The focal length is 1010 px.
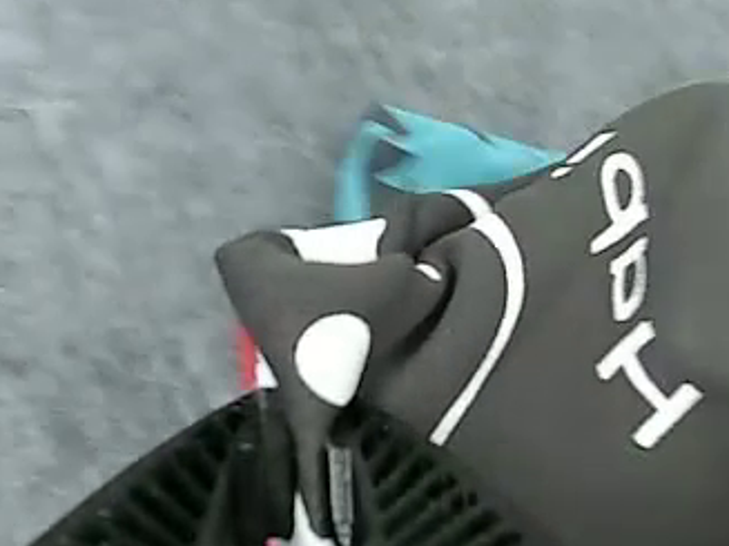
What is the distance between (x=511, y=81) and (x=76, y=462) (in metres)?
0.161

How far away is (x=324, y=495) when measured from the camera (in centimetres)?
12.6

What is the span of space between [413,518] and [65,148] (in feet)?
0.585

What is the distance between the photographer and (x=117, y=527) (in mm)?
100

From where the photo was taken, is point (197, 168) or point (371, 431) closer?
point (371, 431)

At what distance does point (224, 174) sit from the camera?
26.4 centimetres

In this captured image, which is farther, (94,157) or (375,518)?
(94,157)

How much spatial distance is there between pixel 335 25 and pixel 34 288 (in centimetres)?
10.8

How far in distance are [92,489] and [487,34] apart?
16.7 cm

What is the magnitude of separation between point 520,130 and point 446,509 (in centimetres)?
20.8

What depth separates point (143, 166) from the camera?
0.847ft

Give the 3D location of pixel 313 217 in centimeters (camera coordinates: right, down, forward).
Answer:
(-1.4, -1.5, 27.2)

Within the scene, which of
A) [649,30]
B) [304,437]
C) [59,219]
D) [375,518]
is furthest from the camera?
[649,30]

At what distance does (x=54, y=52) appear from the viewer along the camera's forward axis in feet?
0.832

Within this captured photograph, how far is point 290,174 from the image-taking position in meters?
0.270

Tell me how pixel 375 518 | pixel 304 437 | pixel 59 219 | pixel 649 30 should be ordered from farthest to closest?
pixel 649 30 > pixel 59 219 > pixel 304 437 > pixel 375 518

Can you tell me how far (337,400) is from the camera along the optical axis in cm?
13.1

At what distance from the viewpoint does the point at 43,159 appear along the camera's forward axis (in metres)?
0.250

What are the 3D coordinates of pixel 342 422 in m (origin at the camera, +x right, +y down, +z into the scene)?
(-0.003, 0.019, 0.129)

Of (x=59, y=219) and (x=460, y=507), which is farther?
(x=59, y=219)

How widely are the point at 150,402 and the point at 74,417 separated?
0.018m

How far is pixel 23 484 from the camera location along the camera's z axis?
0.240 m

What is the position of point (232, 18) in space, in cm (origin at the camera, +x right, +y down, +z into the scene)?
(-3.5, -6.8, 27.0)
